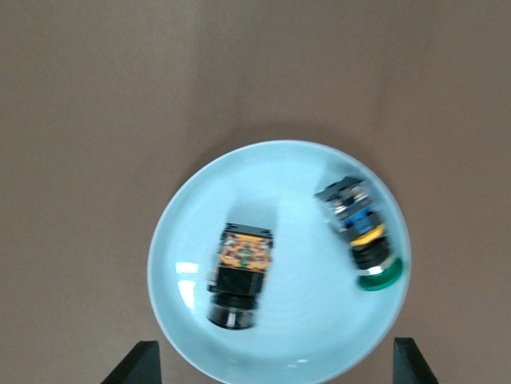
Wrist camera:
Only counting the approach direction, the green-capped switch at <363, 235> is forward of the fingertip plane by 10 cm.
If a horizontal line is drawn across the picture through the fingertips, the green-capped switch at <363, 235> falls above it.
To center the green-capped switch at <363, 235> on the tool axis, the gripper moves 5 cm to the right and 3 cm up.
